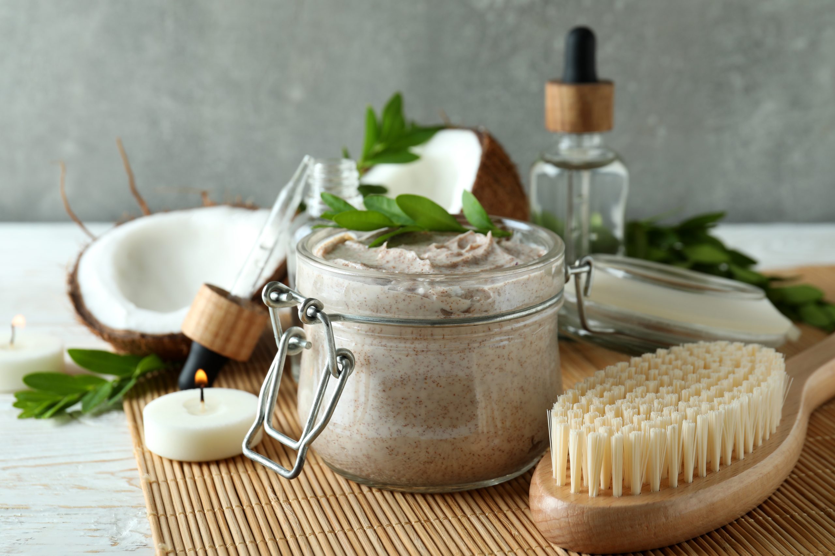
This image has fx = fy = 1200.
Length of the straight line joining point (721,434) and the glass jar at pixel (437,367)? A rough figure will do. Roughly 9 cm.
Could you estimate how far the glass jar at pixel (437,367) is from the camera? A rough figure will do. The glass jar at pixel (437,367) sits about 38 cm away.
Say how much deeper the glass jar lid at pixel (665,306) sits than the metal bail latch at pixel (276,368). A rough figure will do. My estimate is 8 cm.
What is the direct line distance between the glass jar lid at pixel (665,306) and point (699,237)? A rough figure will do. Straight line: 13 cm.
Estimate the distance that separates the brown coconut shell at pixel (139,338) and the metal bail latch at pixel (276,368). A rough figure will do. About 11 cm.
